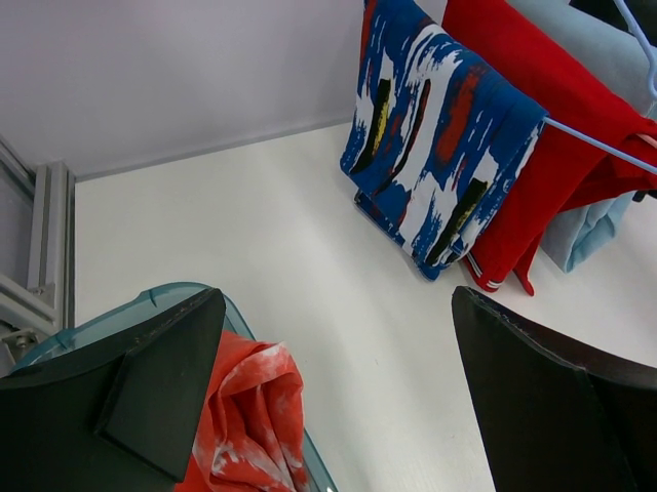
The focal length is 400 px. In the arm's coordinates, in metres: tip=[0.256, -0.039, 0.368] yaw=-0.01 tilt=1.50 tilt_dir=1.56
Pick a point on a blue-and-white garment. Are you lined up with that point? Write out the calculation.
Blue-and-white garment: pixel (443, 137)
Where the gripper would land if lowered straight down: (337, 454)
Gap right in the image: about 0.110 m
Gap up in the image: about 0.262 m
Image right, in the arm's axes = (cos(yaw), sin(yaw)) = (cos(-0.01), sin(-0.01)) = (1.000, -0.010)
Image up, in the arm's axes = (-sin(yaw), cos(yaw)) = (0.010, 1.000)
Move = gap right * image right + gap up * image up = 0.110 * (1.000, -0.010) + 0.262 * (0.010, 1.000) = (0.113, 0.261) m
New position = tip + move = (0.256, -0.039) + (0.113, 0.261) = (0.369, 0.222) m
Distance to move = sqrt(0.113^2 + 0.261^2) = 0.284 m
Lined up (within 0.02 m)? 0.284 >= 0.02, so no
